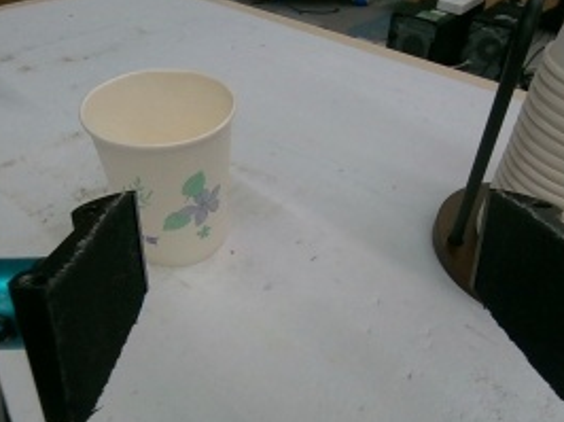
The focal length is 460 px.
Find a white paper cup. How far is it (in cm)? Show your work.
Position in the image: (155, 113)
Edges: (157, 71), (157, 264)
Span in pixels = 264 - 71 = 193 px
Physical span ~ 9.9 cm
Distance = focal length * physical span / span in pixels = 460 * 9.9 / 193 = 23.6 cm
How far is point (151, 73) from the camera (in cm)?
23.4
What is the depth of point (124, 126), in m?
0.234
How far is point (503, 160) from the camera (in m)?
0.226
